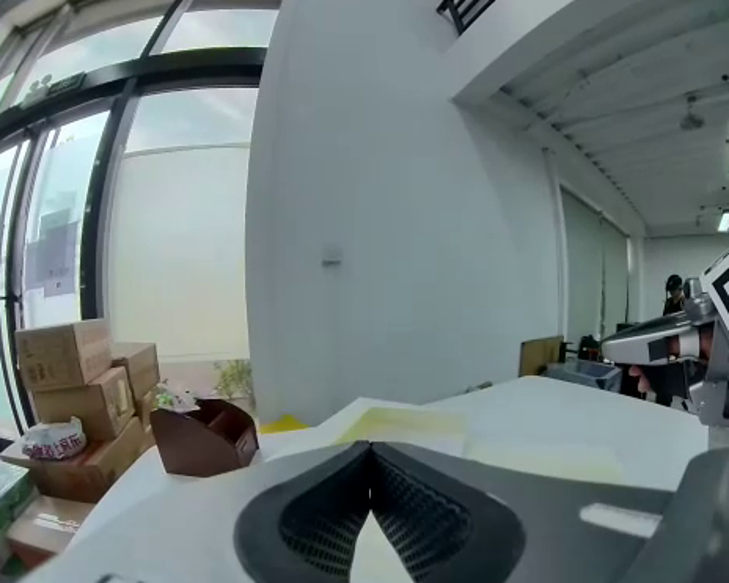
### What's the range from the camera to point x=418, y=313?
Looks like 119.0 cm.

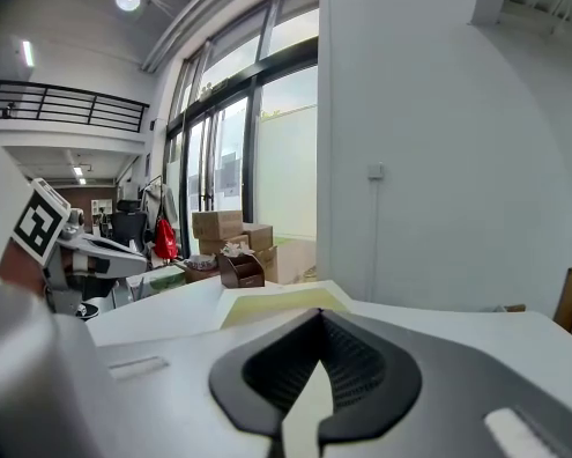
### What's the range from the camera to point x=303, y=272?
Looks like 159.4 cm.

